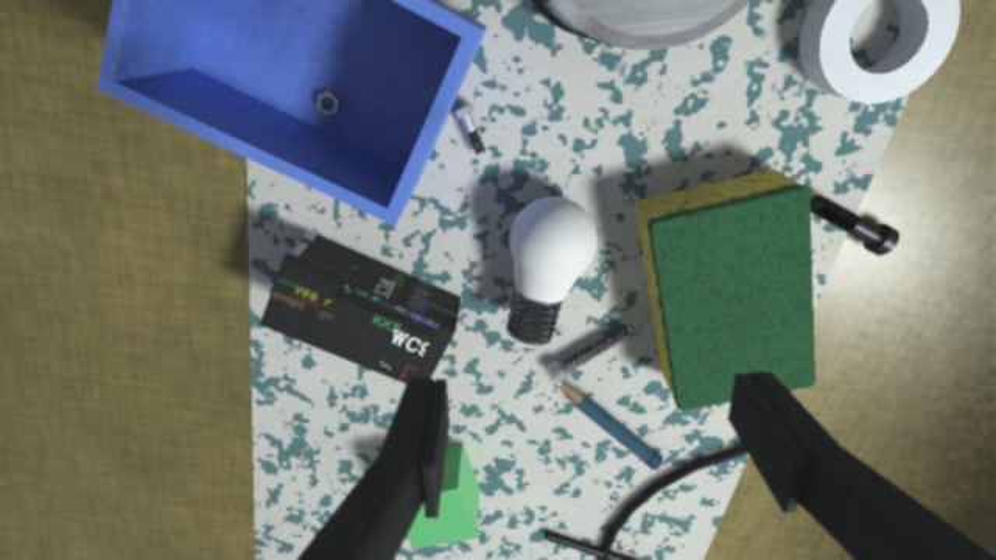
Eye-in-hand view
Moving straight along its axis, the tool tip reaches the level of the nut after 17.3 cm.
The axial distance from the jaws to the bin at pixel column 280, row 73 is 17.6 cm.
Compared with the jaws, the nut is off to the left.
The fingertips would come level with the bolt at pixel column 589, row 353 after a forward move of 17.2 cm.
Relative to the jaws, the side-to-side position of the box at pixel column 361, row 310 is 8.7 cm to the left.
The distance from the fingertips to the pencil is 22.6 cm.
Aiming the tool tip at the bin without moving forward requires 12.2 cm to the left and 5.8 cm up.
